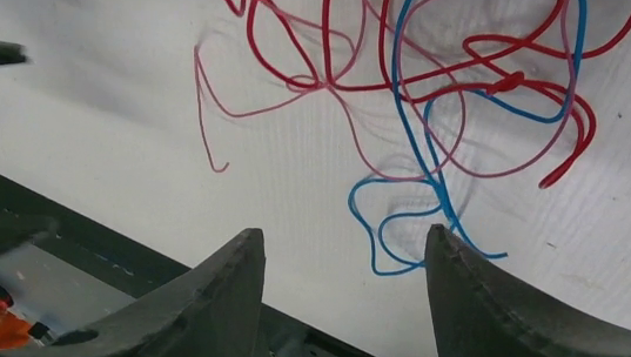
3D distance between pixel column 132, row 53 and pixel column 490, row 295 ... 23 centimetres
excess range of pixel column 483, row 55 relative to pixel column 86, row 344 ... 10 centimetres
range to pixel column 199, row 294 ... 9 centimetres
